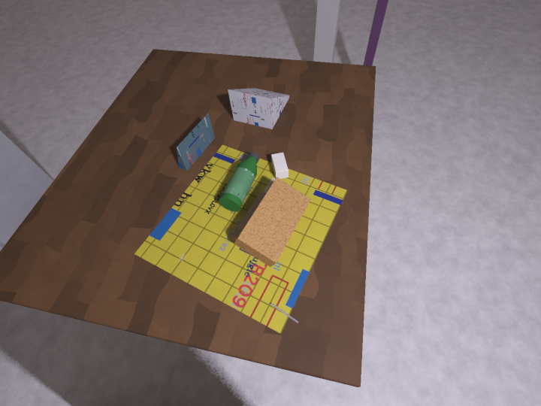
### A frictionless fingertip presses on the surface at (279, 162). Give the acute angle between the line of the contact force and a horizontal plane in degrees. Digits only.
90

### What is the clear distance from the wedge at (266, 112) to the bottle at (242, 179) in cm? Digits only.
13.3

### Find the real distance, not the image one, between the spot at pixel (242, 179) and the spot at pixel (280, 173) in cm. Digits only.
10.2

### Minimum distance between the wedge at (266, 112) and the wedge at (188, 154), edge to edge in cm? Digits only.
8.6

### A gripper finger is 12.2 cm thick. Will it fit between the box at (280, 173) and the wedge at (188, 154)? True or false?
true

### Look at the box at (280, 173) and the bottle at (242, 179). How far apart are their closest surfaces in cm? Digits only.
3.0

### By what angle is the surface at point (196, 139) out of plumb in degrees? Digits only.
0

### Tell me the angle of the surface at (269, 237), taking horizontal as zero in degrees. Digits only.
22

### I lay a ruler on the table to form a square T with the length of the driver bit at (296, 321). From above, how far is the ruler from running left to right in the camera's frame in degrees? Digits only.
51

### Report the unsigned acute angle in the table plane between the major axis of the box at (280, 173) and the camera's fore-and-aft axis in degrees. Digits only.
6

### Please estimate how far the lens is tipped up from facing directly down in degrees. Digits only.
33

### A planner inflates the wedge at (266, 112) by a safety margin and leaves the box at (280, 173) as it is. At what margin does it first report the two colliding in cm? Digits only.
12.1

